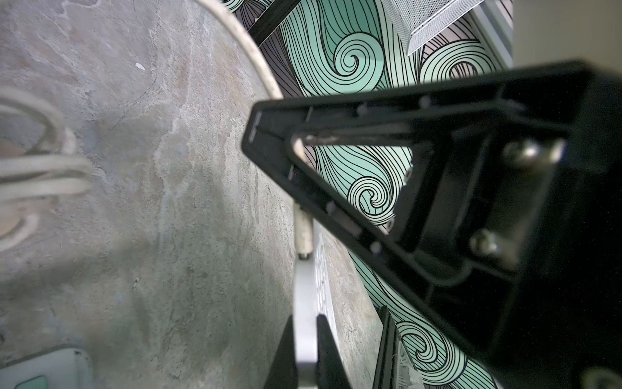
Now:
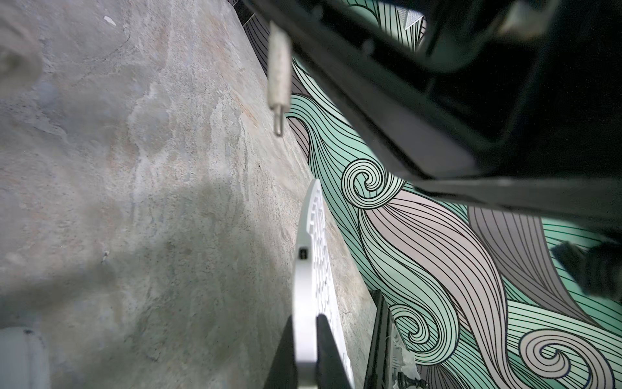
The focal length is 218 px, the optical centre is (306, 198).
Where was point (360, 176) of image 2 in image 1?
[365, 193]
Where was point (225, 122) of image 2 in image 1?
[238, 148]
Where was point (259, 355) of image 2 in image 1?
[268, 373]
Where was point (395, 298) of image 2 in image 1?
[402, 315]
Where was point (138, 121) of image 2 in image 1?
[162, 156]
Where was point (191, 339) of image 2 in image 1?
[207, 358]
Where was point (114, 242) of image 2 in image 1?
[143, 269]
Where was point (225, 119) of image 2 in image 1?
[238, 146]
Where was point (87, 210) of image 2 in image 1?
[121, 241]
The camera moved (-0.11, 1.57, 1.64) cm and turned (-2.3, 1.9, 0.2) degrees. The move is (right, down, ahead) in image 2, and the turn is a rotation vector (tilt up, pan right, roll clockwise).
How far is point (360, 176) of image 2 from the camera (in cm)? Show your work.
Same point in image 1: (365, 193)
Lens distortion: small
Without the rotation = (365, 193) rotated by (2.3, -1.9, -0.2) degrees = (357, 184)
Shift in y = 184 - 176 = 8 px, too small to triangulate
Depth by eye ≈ 51.1 cm
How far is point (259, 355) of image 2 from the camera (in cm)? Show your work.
Same point in image 1: (268, 373)
Lens distortion: small, but non-square pixels can throw off triangulation
Depth by eye ≈ 17.8 cm
